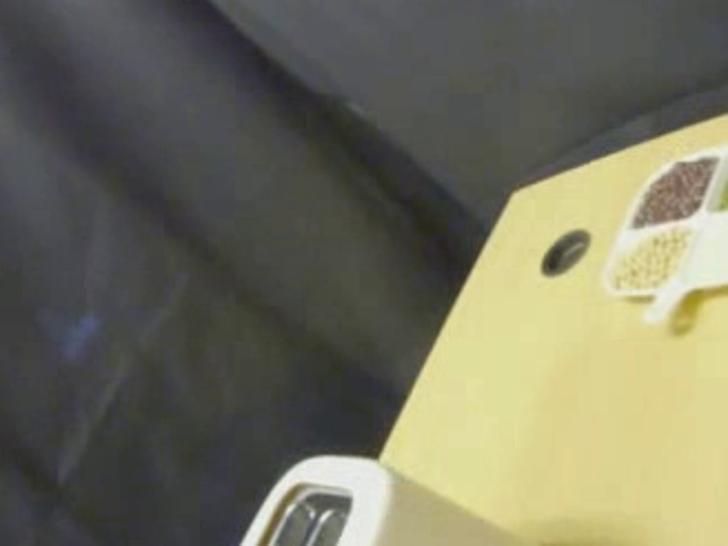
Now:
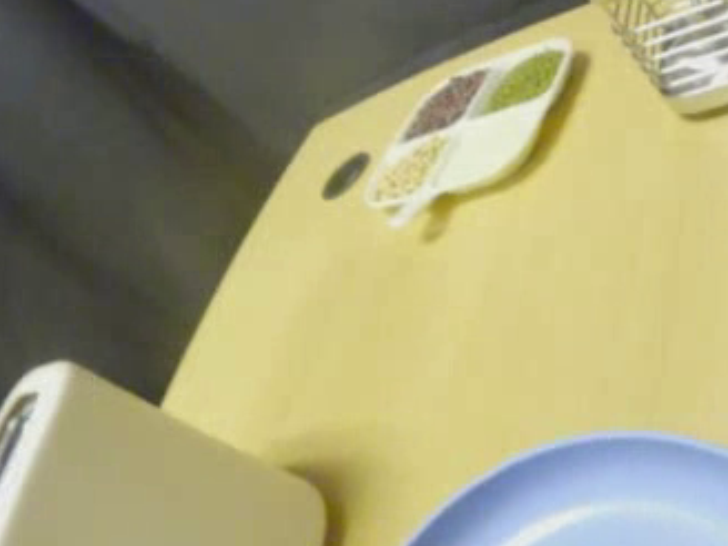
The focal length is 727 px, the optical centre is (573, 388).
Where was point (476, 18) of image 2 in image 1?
[681, 92]
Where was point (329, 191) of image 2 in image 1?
[549, 268]
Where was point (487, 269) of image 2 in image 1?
out of view
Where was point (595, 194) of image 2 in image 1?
out of view
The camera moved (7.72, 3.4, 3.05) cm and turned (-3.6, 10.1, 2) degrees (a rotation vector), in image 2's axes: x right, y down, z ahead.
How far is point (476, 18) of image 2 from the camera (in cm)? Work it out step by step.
Match in image 1: (681, 92)
Lens distortion: too large to triangulate
Estimated depth ≈ 62.0 cm
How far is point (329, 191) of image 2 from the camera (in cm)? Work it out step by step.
Match in image 1: (549, 268)
Lens distortion: too large to triangulate
Estimated depth ≈ 59.0 cm
